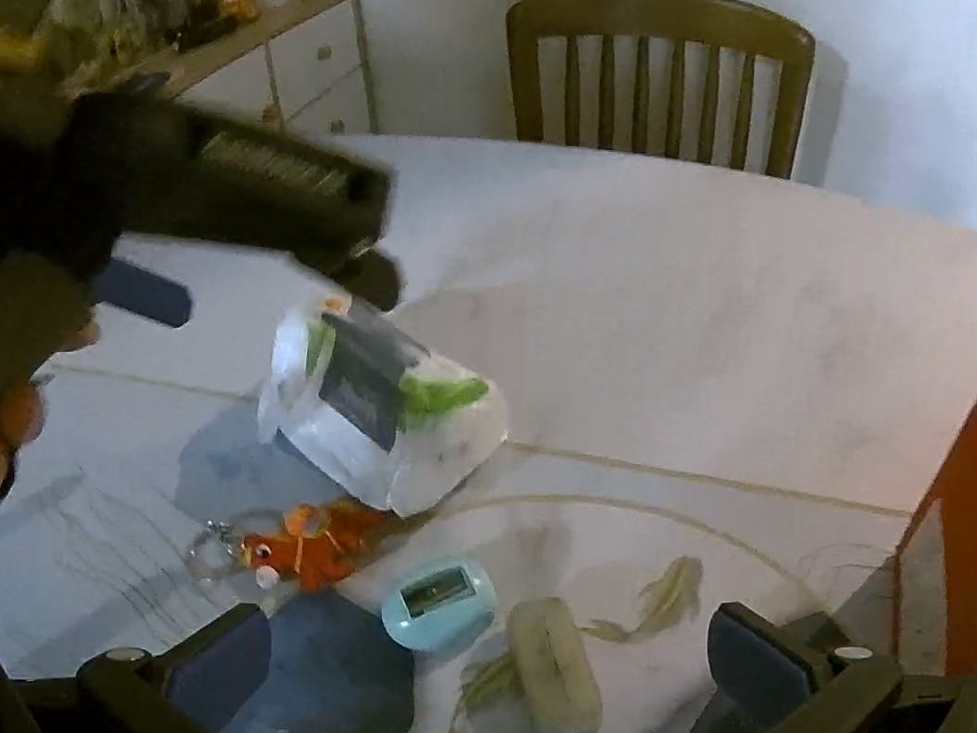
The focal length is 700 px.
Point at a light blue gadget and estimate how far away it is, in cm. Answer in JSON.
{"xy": [440, 603], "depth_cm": 22.7}
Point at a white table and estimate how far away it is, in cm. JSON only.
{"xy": [729, 309], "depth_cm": 35.2}
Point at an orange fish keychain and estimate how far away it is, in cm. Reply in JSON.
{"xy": [312, 549], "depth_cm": 25.2}
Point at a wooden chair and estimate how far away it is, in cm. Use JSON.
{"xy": [661, 13], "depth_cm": 83.9}
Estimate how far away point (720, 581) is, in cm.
24.6
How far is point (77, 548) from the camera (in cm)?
27.2
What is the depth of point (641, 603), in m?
0.24
